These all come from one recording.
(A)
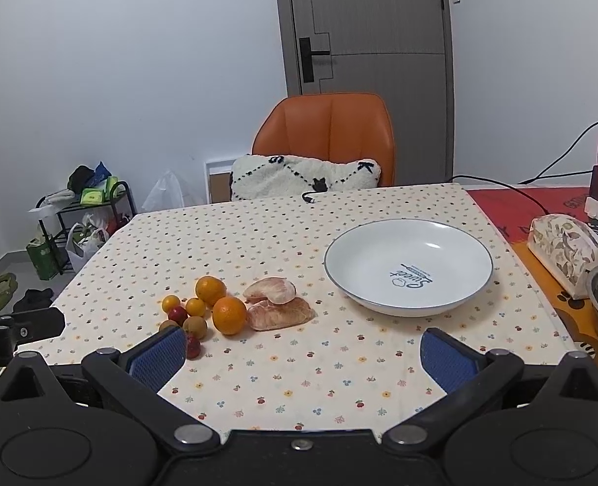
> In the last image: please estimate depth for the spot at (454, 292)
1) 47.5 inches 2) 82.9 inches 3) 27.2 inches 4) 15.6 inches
4) 15.6 inches
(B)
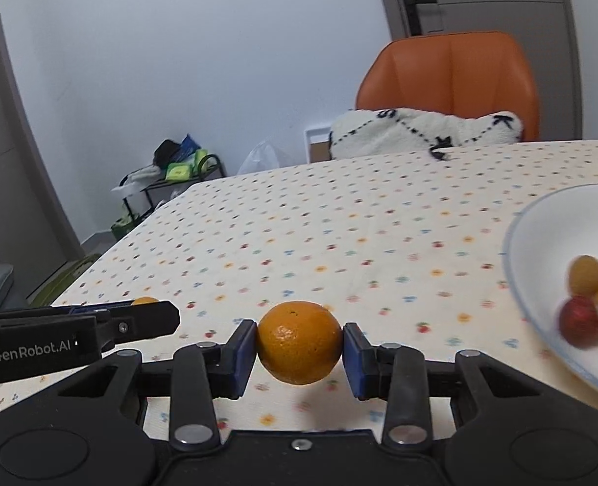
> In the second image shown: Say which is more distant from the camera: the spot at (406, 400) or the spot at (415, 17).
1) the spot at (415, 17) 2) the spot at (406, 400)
1) the spot at (415, 17)
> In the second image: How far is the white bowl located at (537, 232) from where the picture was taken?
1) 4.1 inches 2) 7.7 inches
2) 7.7 inches
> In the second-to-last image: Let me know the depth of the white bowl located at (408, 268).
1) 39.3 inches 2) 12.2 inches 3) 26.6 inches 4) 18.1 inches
4) 18.1 inches
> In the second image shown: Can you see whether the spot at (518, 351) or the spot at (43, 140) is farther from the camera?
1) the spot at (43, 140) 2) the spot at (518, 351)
1) the spot at (43, 140)
